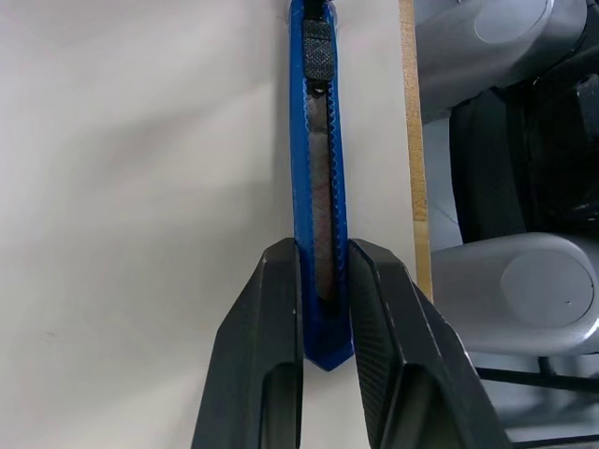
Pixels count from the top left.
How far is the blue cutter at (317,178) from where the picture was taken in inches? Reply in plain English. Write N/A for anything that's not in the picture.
Approximately 4.0 inches.
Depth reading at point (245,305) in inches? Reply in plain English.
Its depth is about 2.7 inches.
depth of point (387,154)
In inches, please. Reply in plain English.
5.0 inches, roughly.
